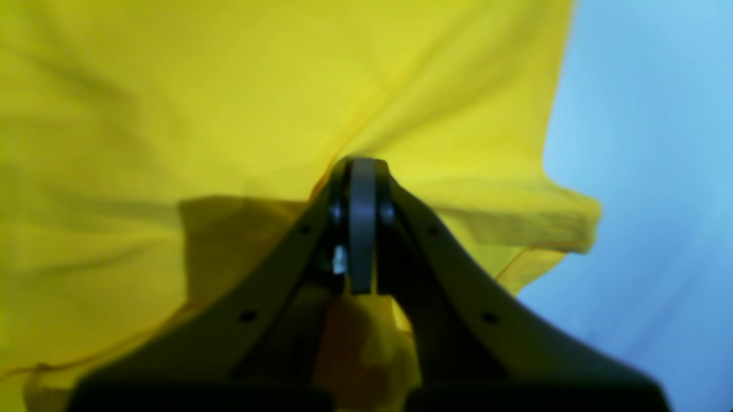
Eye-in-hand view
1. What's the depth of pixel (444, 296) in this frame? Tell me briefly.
Pixel (444, 296) appears at a camera distance of 6.2 centimetres.
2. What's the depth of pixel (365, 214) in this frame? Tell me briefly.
Pixel (365, 214) appears at a camera distance of 8.7 centimetres.
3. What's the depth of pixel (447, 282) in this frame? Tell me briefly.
Pixel (447, 282) appears at a camera distance of 6.4 centimetres.
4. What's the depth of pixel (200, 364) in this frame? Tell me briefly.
Pixel (200, 364) appears at a camera distance of 4.7 centimetres.
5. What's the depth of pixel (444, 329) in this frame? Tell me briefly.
Pixel (444, 329) appears at a camera distance of 6.4 centimetres.
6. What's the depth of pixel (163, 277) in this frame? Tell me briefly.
Pixel (163, 277) appears at a camera distance of 12.6 centimetres.
